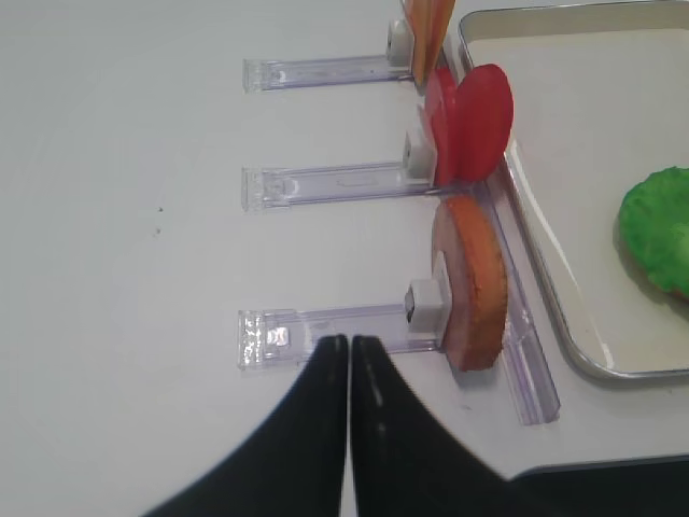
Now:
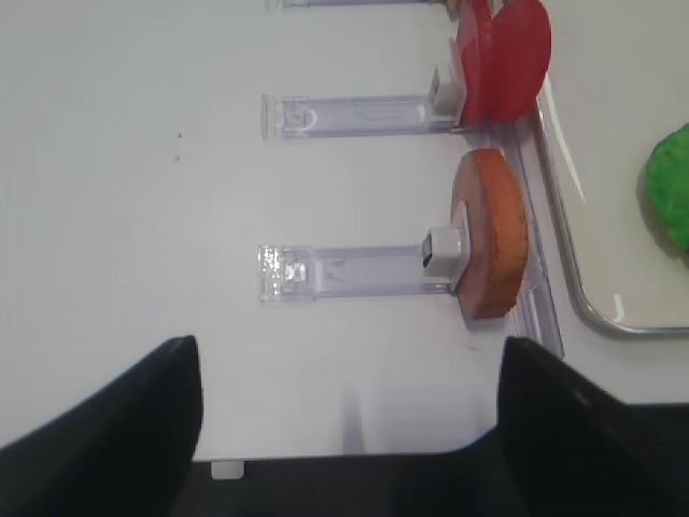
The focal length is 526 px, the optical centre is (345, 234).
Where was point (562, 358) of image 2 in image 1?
[558, 410]
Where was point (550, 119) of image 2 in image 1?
[519, 176]
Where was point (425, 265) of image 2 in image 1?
[409, 320]
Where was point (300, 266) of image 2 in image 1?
[283, 330]
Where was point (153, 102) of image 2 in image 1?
[135, 180]
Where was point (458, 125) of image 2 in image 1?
[432, 187]
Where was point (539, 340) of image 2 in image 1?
[534, 395]
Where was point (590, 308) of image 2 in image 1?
[582, 356]
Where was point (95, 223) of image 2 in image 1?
[71, 298]
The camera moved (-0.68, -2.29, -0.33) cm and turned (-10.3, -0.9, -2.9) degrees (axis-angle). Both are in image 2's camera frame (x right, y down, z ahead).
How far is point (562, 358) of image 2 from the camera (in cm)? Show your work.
In image 1: (558, 410)
Lens distortion: small
Without the rotation = (558, 410) rotated by (10.3, 0.9, 2.9) degrees = (552, 321)
Disparity in y = 321 - 358 = -37 px
Pixels from centre = 321 - 234 = 87 px
Depth = (focal length * move down - pixels from centre * move ahead) / disparity = (526 * (-2.29) - 87 * (-0.33)) / (-37) = (-1204.54 - (-28.71)) / (-37) = -1175.83 / (-37) = 31.8 cm
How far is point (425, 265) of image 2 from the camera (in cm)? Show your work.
In image 1: (409, 320)
Lens distortion: small
Without the rotation = (409, 320) rotated by (10.3, 0.9, 2.9) degrees = (414, 228)
Disparity in y = 228 - 265 = -37 px
Pixels from centre = 228 - 234 = -6 px
Depth = (focal length * move down - pixels from centre * move ahead) / disparity = (526 * (-2.29) - (-6) * (-0.33)) / (-37) = (-1204.54 - 1.98) / (-37) = -1206.52 / (-37) = 32.6 cm
